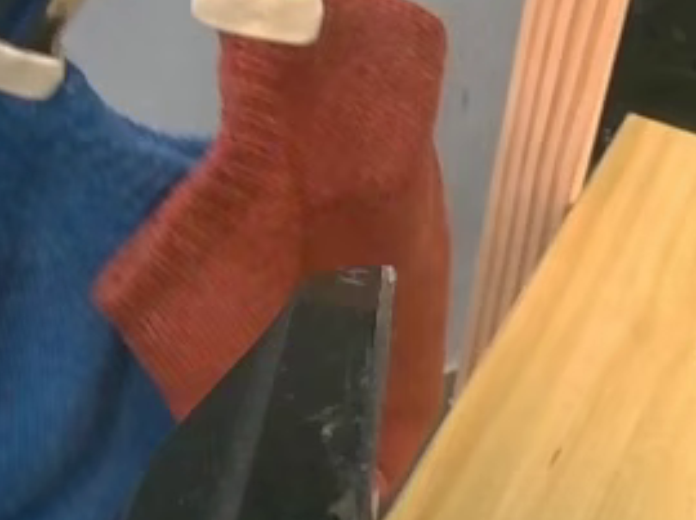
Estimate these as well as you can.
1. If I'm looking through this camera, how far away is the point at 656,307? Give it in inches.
approximately 17.3 in
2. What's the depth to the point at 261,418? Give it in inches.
approximately 2.9 in
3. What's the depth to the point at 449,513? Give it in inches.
approximately 14.3 in
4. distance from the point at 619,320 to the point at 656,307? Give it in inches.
approximately 0.7 in
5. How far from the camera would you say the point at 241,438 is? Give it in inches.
approximately 2.8 in
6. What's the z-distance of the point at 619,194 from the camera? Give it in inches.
approximately 20.3 in
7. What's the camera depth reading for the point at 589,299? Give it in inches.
approximately 17.8 in
